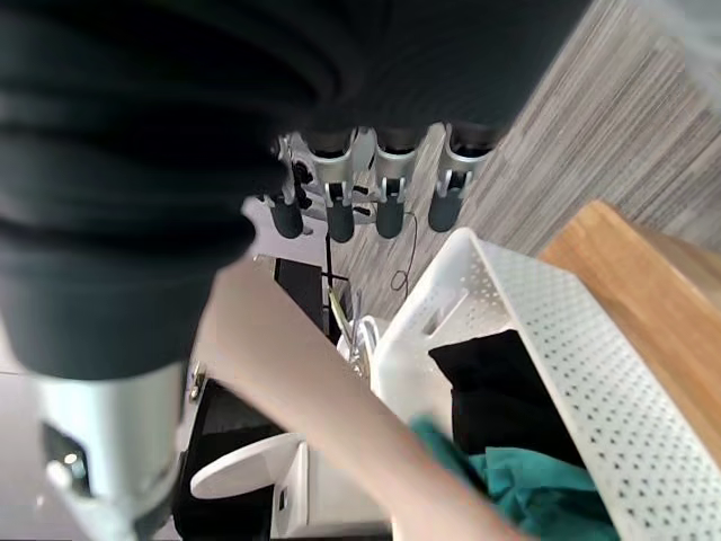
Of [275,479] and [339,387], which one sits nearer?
[339,387]

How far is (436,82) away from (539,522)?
0.307 m

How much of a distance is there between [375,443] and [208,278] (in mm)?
172

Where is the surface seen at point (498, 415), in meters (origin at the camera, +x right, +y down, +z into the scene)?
(0.138, 0.113, 0.317)

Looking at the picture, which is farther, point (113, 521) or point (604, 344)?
point (604, 344)

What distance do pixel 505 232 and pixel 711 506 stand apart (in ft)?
3.568

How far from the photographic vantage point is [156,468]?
0.098 metres

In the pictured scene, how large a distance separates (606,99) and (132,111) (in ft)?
3.911

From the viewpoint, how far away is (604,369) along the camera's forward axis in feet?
0.840

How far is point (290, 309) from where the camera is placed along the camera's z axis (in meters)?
0.217

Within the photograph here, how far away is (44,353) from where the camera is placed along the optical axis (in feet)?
0.207

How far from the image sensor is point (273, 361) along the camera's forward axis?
198mm

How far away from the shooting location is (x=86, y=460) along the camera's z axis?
82 millimetres

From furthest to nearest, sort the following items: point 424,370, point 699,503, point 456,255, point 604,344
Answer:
point 424,370, point 456,255, point 604,344, point 699,503

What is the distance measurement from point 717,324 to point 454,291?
196 millimetres

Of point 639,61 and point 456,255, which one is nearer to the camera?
point 456,255

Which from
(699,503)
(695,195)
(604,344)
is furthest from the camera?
(695,195)

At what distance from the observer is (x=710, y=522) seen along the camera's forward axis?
0.191 m

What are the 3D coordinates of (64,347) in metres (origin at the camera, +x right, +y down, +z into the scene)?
(-0.049, 0.010, 0.063)

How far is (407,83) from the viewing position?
0.215 feet

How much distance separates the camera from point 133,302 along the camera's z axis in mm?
61

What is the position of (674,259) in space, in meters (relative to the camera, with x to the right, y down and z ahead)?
(0.279, -0.024, 0.300)

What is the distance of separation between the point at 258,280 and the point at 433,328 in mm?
269
